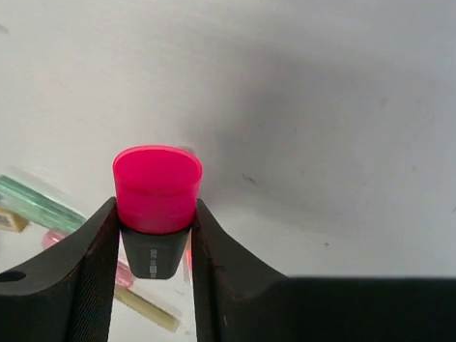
### the bright pink cap at column 156, row 176 how wide
(Unit: cm)
2.7 centimetres

